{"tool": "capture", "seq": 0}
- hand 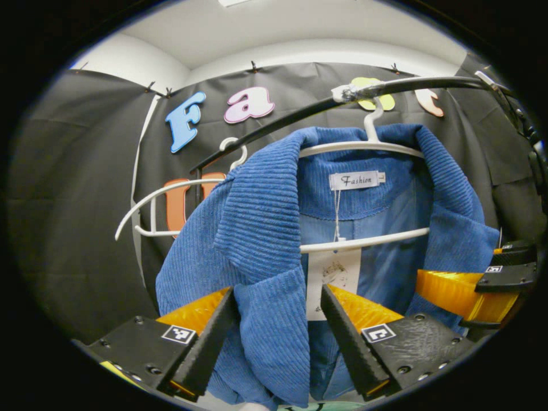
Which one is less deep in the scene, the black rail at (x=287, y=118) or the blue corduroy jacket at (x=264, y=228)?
The blue corduroy jacket

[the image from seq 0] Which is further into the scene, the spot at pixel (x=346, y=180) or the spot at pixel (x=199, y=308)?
The spot at pixel (x=346, y=180)

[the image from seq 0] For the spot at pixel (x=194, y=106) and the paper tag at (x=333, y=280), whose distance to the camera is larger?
The spot at pixel (x=194, y=106)

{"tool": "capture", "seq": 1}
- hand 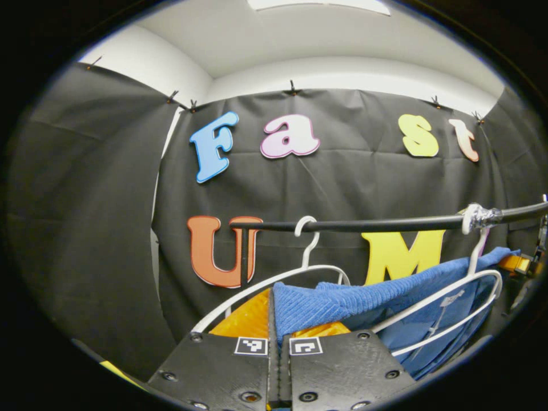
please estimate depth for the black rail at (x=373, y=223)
About 18.1 centimeters

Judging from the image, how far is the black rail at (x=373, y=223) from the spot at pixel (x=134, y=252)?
About 73.6 centimeters

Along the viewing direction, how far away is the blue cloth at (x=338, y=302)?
About 9.7 centimeters

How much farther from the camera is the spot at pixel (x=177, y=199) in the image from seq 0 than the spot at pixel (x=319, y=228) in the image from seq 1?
40.9 centimeters

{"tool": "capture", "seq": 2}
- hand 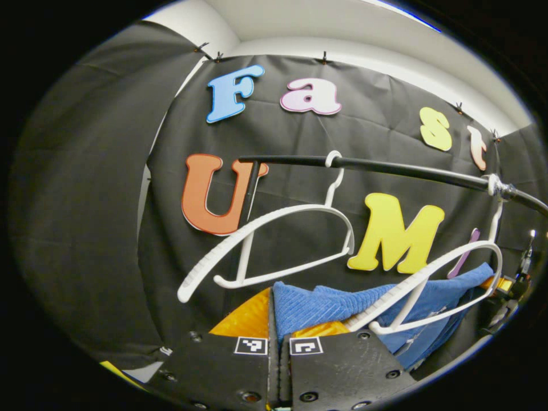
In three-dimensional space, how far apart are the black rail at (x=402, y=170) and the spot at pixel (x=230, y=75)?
About 76.7 centimeters

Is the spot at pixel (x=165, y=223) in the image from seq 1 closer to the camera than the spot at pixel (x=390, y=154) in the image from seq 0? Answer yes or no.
No

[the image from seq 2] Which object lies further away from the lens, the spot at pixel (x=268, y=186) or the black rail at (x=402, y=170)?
The spot at pixel (x=268, y=186)

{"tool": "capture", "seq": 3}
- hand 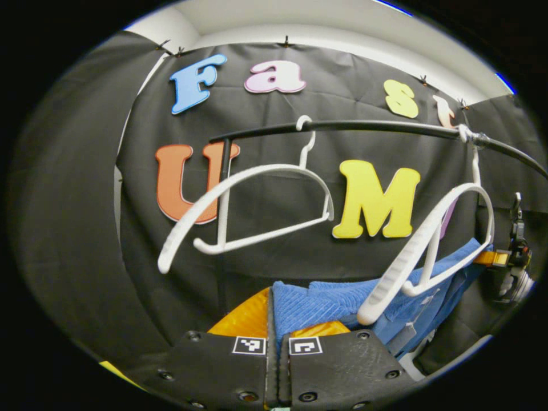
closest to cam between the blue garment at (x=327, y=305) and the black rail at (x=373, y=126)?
The blue garment

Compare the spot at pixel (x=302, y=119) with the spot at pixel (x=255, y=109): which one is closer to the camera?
The spot at pixel (x=302, y=119)

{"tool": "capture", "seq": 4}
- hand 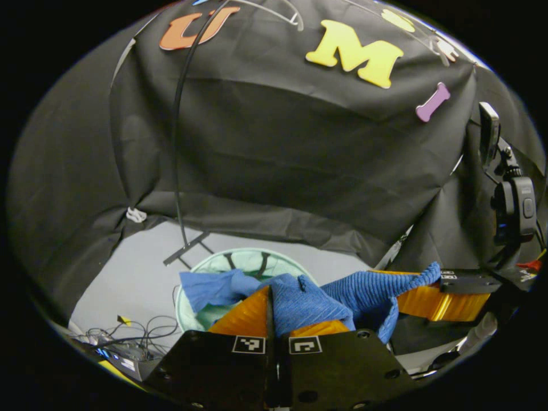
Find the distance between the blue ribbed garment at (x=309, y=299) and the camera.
About 10.6 centimeters

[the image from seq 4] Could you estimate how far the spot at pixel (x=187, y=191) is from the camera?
About 83.1 centimeters

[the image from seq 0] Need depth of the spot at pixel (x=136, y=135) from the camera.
About 63.6 centimeters

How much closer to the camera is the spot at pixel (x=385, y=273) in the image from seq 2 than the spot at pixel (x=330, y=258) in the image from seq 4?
50.7 centimeters

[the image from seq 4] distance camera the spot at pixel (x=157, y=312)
About 56.1 centimeters

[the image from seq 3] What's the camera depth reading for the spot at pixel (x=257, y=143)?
About 53.6 centimeters

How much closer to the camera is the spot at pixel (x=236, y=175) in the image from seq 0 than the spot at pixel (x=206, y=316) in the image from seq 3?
46.8 centimeters

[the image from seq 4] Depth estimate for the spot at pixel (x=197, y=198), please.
About 86.0 centimeters

